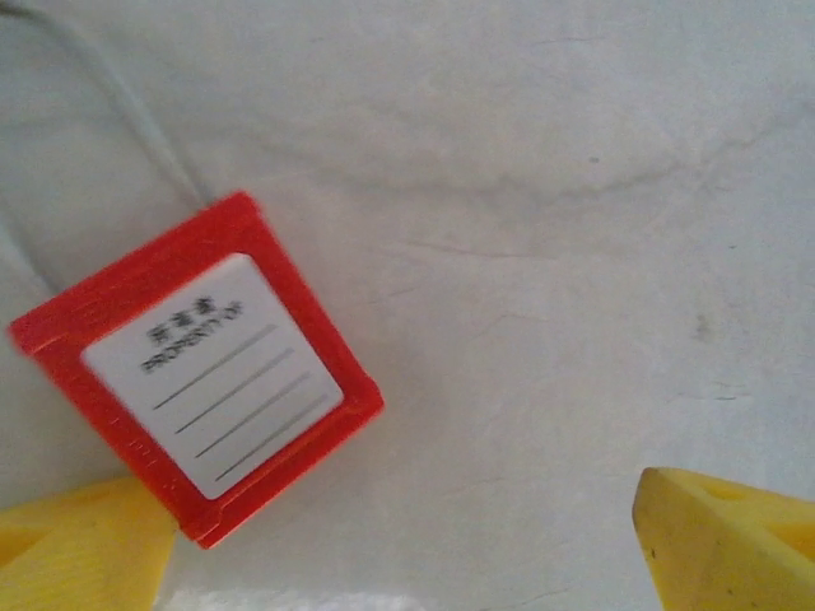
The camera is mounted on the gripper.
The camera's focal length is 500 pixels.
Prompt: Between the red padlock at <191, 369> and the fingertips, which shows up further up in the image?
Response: the red padlock at <191, 369>

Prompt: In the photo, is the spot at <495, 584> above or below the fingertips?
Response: below

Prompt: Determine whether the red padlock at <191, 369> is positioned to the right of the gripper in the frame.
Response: no

